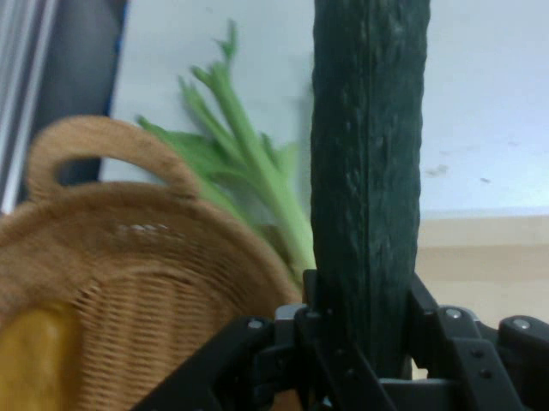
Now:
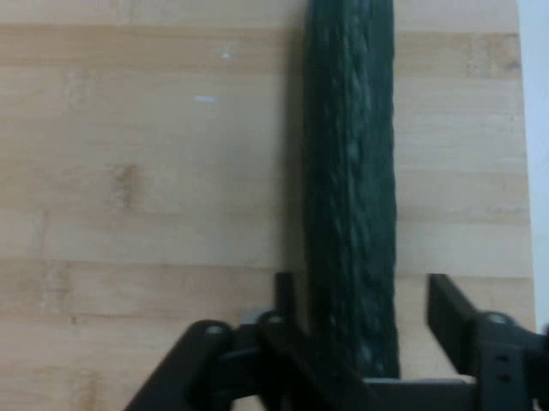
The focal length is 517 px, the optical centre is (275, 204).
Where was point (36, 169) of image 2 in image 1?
hidden
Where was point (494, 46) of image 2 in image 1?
out of view
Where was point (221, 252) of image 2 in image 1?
out of view
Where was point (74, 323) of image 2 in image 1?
out of view
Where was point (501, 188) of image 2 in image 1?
out of view
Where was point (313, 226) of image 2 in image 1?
moved
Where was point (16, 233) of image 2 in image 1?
out of view
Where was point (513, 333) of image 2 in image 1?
on the gripper
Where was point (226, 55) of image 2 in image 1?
out of view
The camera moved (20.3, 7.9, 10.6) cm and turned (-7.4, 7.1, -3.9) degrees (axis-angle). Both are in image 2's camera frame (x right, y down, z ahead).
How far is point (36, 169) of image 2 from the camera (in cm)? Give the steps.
Match in image 1: hidden, so can't triangulate
Depth by eye ≈ 24.9 cm
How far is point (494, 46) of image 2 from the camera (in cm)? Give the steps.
Match in image 1: out of view, so can't triangulate
Depth by eye ≈ 25.2 cm
